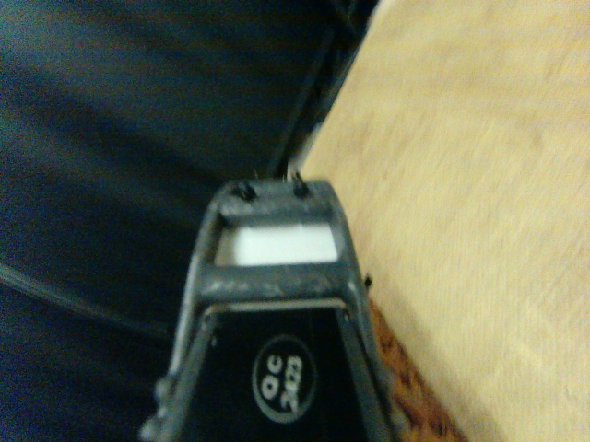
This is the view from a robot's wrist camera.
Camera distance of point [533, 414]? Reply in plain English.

Seen from the camera, point [533, 414] lies at a depth of 13.7 centimeters.

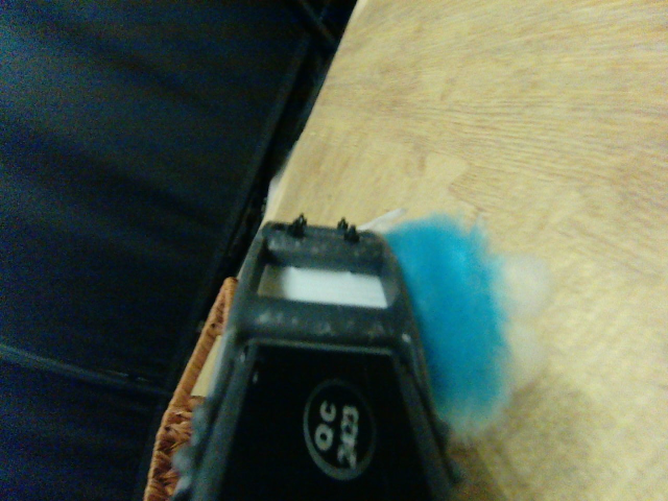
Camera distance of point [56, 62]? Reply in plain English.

Seen from the camera, point [56, 62] lies at a depth of 53.4 centimeters.

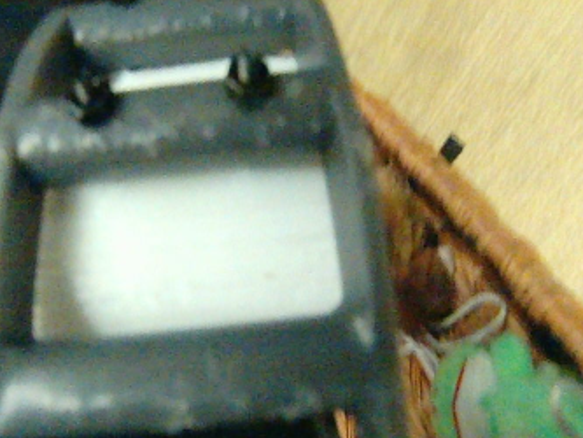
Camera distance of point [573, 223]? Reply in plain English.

Seen from the camera, point [573, 223] lies at a depth of 23.5 centimeters.

